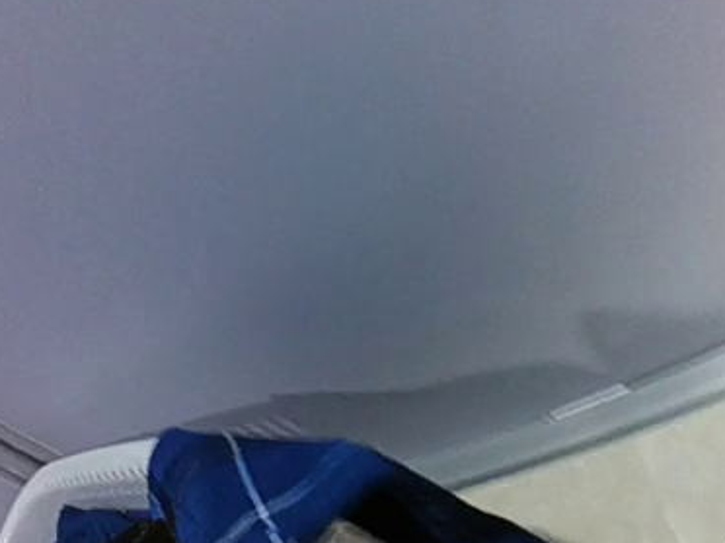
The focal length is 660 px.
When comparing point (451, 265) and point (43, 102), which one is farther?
point (451, 265)

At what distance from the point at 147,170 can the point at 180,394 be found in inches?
6.58

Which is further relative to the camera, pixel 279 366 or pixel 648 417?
pixel 279 366

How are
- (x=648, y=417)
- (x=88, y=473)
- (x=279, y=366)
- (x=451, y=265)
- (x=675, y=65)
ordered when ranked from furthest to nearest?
(x=88, y=473) → (x=279, y=366) → (x=648, y=417) → (x=451, y=265) → (x=675, y=65)

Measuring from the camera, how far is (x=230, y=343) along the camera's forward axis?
1.041 feet

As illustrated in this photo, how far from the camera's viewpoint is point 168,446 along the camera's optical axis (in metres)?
0.28

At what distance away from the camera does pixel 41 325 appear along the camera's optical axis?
0.33 meters

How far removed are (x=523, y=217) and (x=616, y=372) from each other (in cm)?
11.8

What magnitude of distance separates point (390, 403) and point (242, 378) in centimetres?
7.8

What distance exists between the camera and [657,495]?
26.1 cm

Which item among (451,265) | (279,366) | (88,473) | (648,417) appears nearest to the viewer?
(451,265)

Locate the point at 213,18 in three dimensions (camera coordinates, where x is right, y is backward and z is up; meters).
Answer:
(-0.046, -0.187, 0.075)

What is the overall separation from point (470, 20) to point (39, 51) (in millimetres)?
144

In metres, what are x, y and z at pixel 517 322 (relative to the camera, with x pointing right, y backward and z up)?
(0.066, -0.279, -0.022)

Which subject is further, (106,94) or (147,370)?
(147,370)

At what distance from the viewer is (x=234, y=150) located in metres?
0.23

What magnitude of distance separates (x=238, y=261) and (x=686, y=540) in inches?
8.68

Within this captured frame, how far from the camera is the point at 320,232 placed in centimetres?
25.1

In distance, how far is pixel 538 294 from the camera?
26.5cm

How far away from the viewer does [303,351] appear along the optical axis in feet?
1.03

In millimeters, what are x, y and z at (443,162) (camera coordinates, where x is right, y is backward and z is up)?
(27, -218, 36)

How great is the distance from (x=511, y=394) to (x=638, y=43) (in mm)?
198

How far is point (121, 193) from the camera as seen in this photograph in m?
0.25
